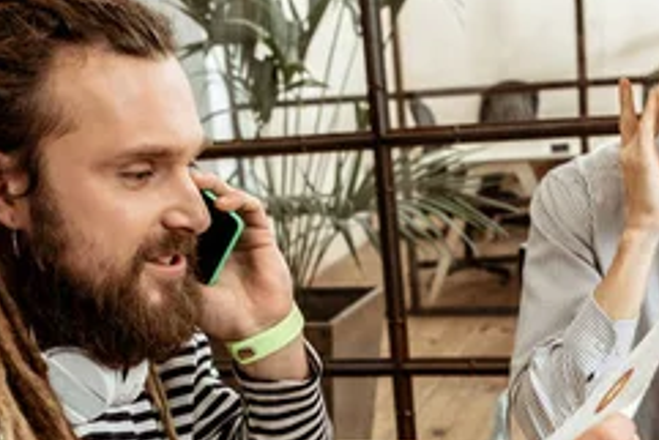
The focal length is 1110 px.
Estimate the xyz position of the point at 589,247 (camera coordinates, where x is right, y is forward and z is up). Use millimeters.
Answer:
(382, 1624, -40)

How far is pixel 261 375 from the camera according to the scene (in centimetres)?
125

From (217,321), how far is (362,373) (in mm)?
1125

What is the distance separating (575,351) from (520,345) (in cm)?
14

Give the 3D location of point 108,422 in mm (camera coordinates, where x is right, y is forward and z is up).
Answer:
(-220, 1105, -202)

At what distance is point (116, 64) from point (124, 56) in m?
0.01

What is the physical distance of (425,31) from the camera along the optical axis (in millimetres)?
2348

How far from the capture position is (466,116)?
2287mm

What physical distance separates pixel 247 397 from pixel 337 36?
3.94 feet

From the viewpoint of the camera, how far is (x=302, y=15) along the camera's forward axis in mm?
2325

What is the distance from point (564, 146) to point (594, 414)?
1.47 m

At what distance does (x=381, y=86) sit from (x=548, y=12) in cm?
43

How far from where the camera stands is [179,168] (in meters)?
1.05

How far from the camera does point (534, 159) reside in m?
2.20

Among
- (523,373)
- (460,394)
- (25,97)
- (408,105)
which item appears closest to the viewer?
(25,97)

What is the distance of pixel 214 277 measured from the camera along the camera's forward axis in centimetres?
128

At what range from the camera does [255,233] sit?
1.33 metres

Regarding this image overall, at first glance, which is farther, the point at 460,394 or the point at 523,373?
the point at 460,394

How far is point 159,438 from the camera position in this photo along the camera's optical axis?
1.18m

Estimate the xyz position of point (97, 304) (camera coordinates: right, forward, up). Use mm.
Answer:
(-212, 1028, -79)

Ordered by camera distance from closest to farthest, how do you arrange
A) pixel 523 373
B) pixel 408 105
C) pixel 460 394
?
pixel 523 373 < pixel 408 105 < pixel 460 394

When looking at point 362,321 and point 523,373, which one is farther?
point 362,321

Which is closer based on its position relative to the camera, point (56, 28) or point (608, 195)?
point (56, 28)
